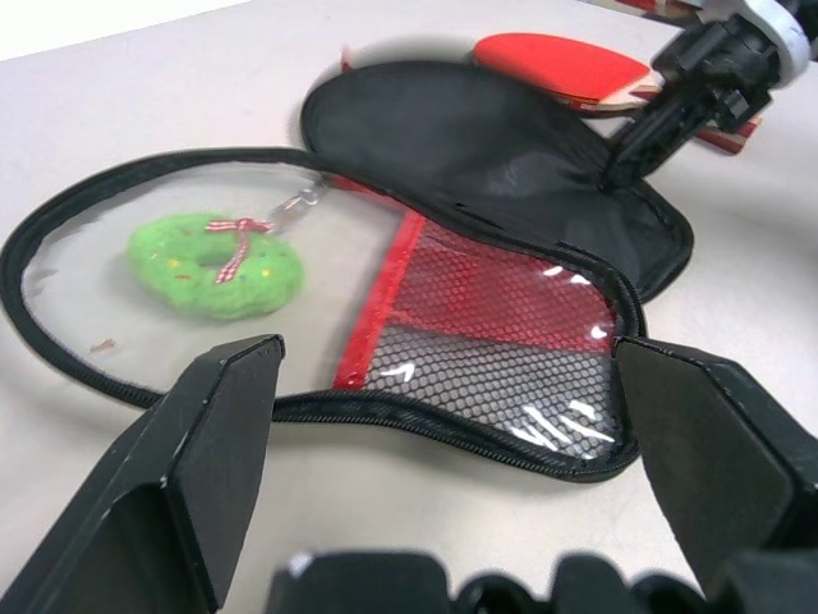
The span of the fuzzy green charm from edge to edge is 7.5 cm.
